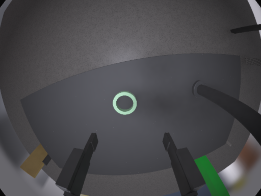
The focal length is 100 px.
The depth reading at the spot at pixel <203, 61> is 0.380m.
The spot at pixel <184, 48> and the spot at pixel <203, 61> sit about 0.815m from each other.
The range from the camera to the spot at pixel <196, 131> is 0.506m.
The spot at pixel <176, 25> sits 0.910m from the camera.
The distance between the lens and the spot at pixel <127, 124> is 0.485m.
